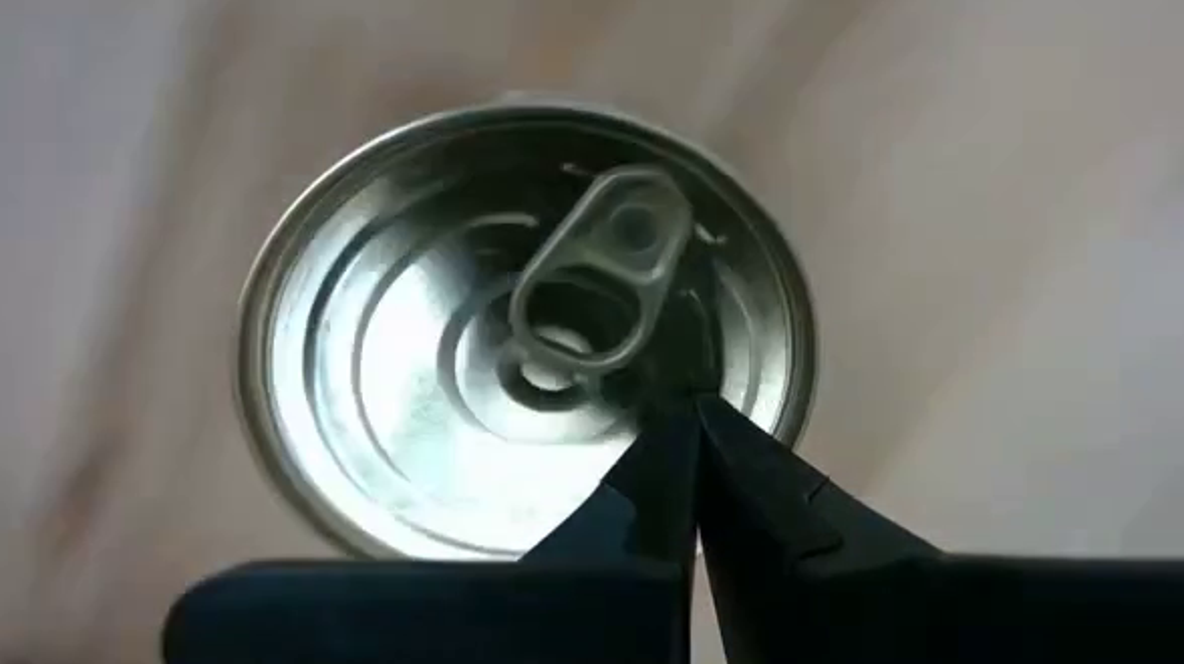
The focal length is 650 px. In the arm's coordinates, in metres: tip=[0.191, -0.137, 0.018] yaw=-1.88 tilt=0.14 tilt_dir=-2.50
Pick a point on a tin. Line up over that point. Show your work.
Tin: at (530, 333)
Going straight down, the gripper lands at: (674, 354)
Gap right in the picture ≈ -0.029 m
Gap up in the picture ≈ 0.006 m
Picture right, in the arm's axes = (cos(yaw), sin(yaw)) = (cos(-1.88), sin(-1.88)) = (-0.304, -0.953)
Picture up, in the arm's axes = (-sin(yaw), cos(yaw)) = (0.953, -0.304)
Move = gap right × picture right + gap up × picture up = -0.029 × (-0.304, -0.953) + 0.006 × (0.953, -0.304) = (0.015, 0.026) m
Goal = tip + move = (0.191, -0.137) + (0.015, 0.026) = (0.206, -0.111) m
Distance to move = √(0.015² + 0.026²) = 0.030 m
Lined up already (within 0.02 m)? 0.030 ≥ 0.02, so no
